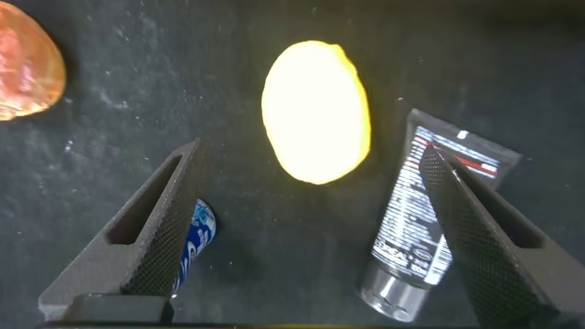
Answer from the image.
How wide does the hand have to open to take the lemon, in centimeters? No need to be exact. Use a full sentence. To grasp the lemon, the gripper must open about 6 centimeters.
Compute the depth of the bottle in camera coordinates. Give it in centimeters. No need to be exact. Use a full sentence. The camera is separated from the bottle by 21 centimeters.
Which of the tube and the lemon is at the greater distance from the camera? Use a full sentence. Checking the tube against the lemon, the farther from the camera turns out to be the tube.
